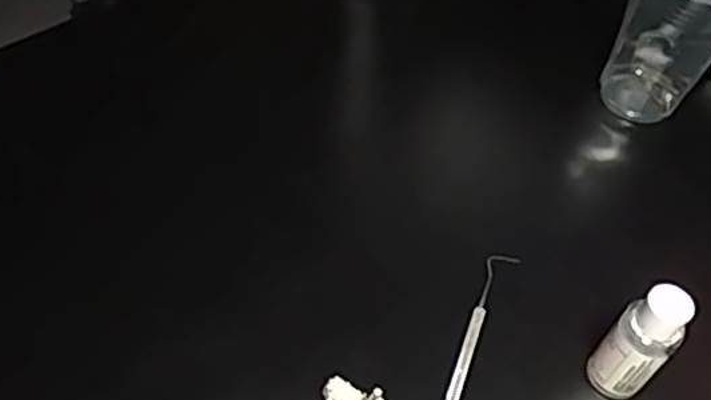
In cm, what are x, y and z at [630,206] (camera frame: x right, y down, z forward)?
(16.7, 0.4, 49.4)

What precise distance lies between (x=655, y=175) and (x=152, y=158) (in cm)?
32.2

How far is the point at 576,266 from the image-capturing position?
19.63 inches

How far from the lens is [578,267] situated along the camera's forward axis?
0.499m

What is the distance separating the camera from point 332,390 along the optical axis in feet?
1.034

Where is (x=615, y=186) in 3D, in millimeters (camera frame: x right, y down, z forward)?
(158, -8, 492)

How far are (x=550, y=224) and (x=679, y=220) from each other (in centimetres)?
8.0

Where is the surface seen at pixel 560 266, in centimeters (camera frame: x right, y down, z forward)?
(12.7, 4.1, 49.8)

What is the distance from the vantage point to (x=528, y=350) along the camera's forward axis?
1.645 feet

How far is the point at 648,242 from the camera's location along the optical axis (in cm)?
50.1

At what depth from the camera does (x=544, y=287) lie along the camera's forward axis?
49.8 centimetres

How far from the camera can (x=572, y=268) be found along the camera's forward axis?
0.499 meters

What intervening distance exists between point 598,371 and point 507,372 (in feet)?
0.556

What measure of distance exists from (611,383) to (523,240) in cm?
17.1

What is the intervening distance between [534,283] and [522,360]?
0.163 feet

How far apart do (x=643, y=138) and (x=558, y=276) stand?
9.7 centimetres

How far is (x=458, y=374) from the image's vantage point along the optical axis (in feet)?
1.096

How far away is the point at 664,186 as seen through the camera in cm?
49.1
